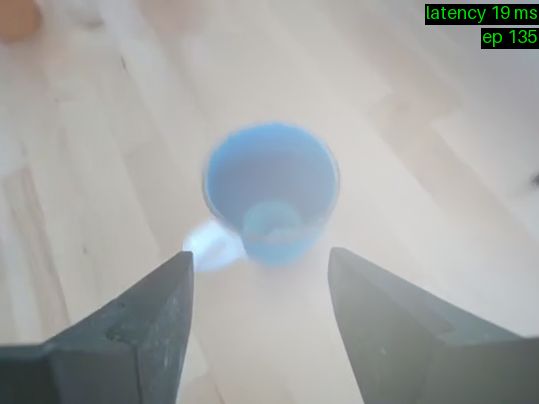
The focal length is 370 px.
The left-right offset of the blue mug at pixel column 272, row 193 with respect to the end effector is 1.0 inches right.
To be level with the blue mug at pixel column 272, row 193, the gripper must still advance 7.7 inches.
